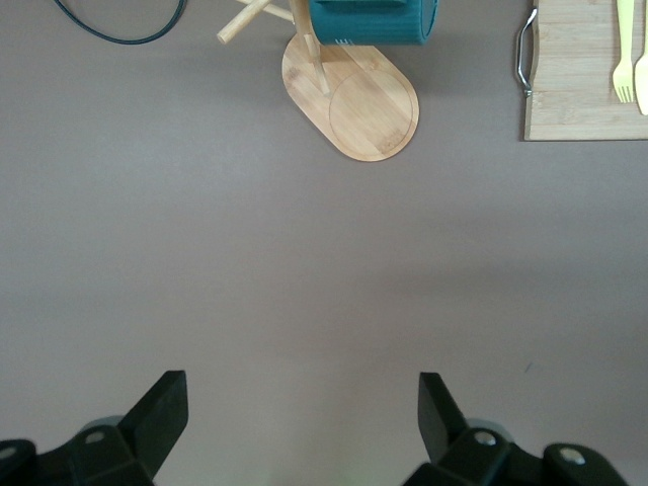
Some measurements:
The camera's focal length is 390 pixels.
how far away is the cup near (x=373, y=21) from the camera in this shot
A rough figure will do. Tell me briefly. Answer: The cup near (x=373, y=21) lies at roughly 32 cm from the camera.
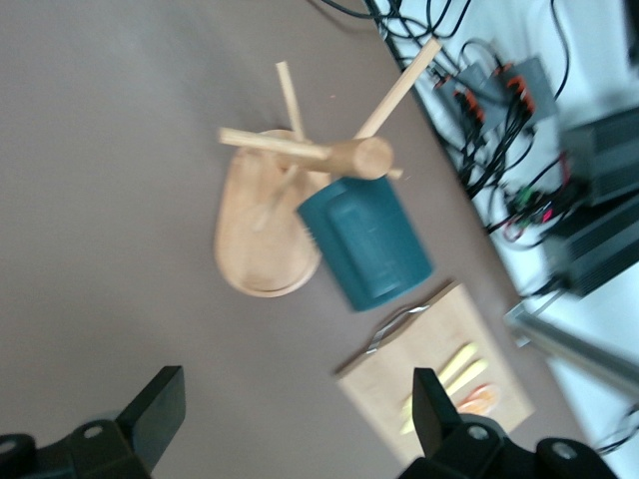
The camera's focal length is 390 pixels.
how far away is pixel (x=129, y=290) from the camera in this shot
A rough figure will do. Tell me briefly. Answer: Pixel (x=129, y=290) lies at roughly 48 cm from the camera.
